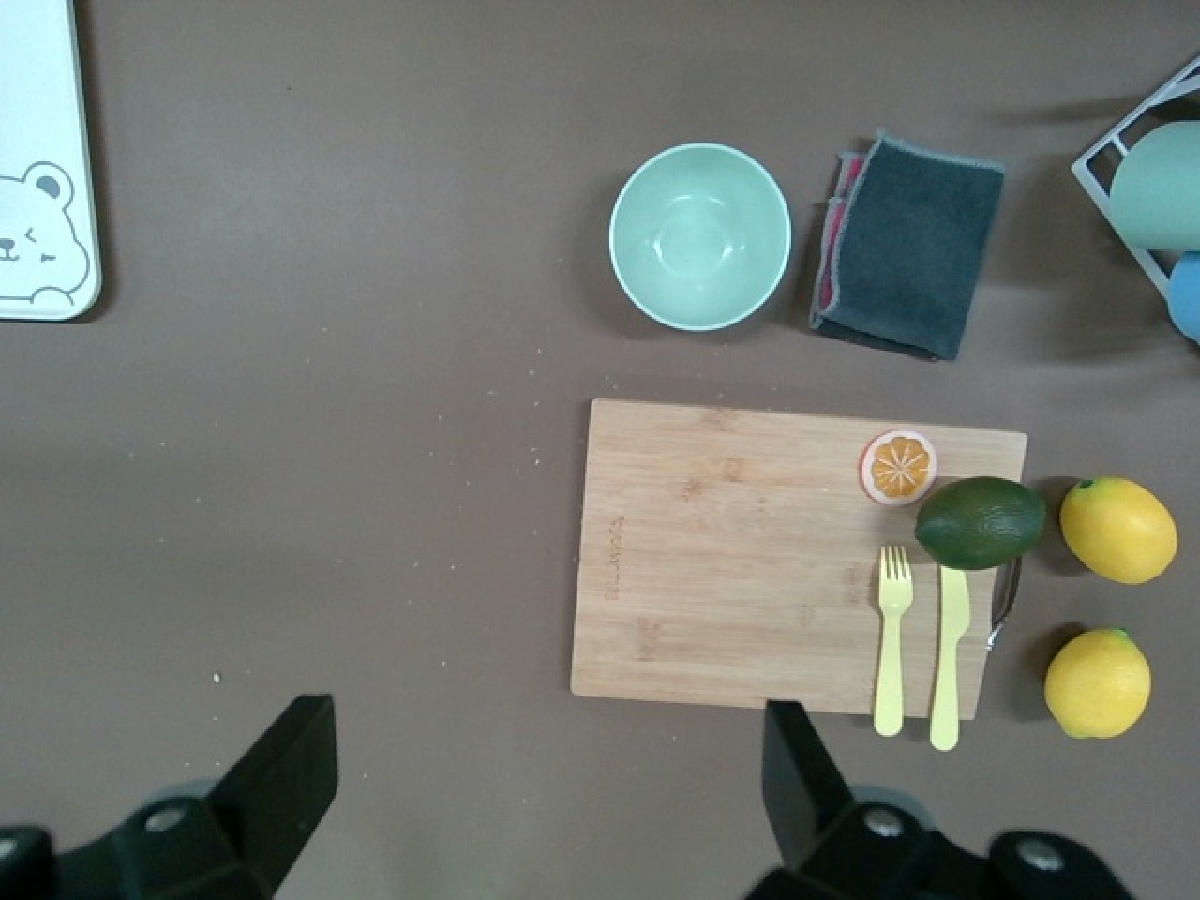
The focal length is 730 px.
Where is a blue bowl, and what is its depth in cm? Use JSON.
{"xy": [702, 225], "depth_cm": 51.4}
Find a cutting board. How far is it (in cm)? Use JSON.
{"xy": [732, 542], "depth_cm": 55.6}
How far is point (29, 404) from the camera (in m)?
0.56
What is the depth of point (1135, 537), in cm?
51.0
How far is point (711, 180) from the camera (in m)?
0.49
